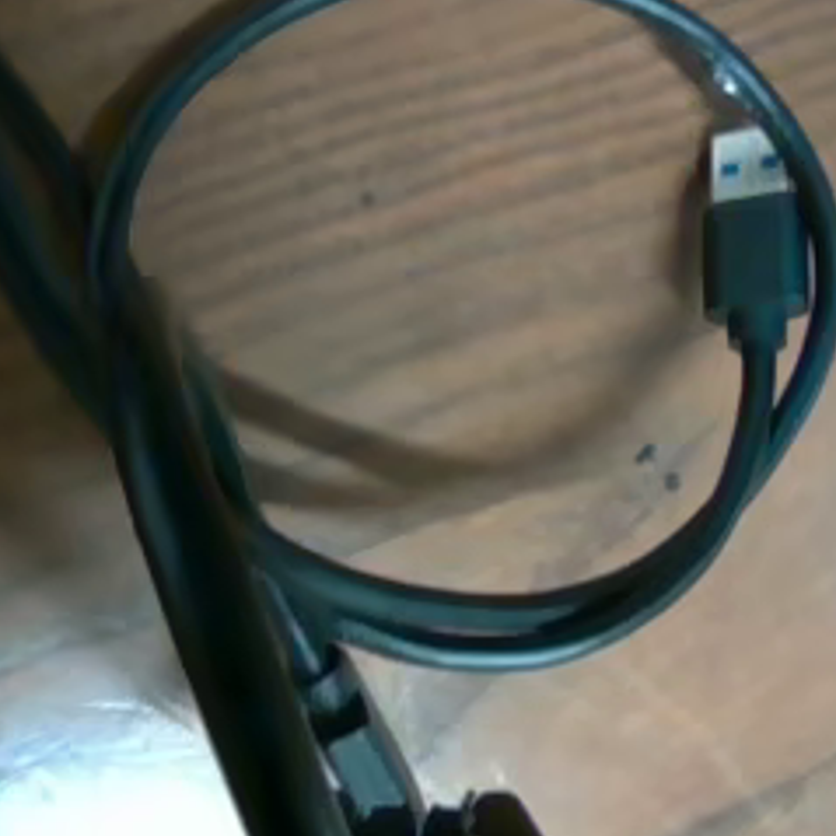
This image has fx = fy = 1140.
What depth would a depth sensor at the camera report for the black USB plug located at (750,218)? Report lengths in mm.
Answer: 172mm
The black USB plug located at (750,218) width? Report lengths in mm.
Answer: 15mm
